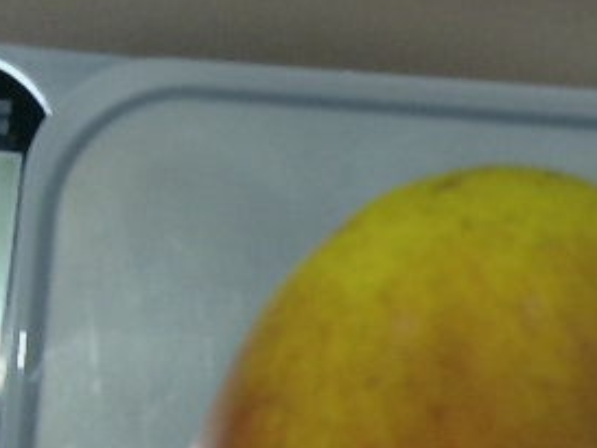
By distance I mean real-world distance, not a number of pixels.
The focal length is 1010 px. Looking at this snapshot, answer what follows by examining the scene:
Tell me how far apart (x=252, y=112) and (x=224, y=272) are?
0.024 metres

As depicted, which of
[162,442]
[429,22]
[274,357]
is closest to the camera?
[274,357]

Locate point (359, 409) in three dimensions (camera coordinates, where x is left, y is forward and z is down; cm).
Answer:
(-0.6, 10.6, 2.0)

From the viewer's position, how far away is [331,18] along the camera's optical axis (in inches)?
7.39

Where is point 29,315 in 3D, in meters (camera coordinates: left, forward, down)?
(0.039, 0.152, 0.014)

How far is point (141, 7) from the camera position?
19.3 centimetres

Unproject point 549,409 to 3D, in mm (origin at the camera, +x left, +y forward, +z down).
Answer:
(-26, 104, 20)

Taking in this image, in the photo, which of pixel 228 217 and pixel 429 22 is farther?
pixel 429 22

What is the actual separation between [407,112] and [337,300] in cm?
4.2

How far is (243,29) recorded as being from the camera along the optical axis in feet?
0.623

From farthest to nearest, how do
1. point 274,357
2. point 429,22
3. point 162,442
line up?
point 429,22
point 162,442
point 274,357

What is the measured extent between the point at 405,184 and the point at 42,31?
0.092 m

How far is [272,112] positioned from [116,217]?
0.090 feet

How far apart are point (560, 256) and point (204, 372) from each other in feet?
0.190

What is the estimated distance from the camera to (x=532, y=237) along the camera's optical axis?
116 millimetres

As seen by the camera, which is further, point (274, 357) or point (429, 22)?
point (429, 22)

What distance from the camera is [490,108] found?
0.144 m

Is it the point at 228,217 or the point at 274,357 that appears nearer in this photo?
the point at 274,357

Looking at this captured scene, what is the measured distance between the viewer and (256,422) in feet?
0.369

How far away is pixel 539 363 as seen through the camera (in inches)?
4.17

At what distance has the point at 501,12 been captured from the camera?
0.603 ft

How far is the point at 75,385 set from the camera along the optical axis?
151 millimetres
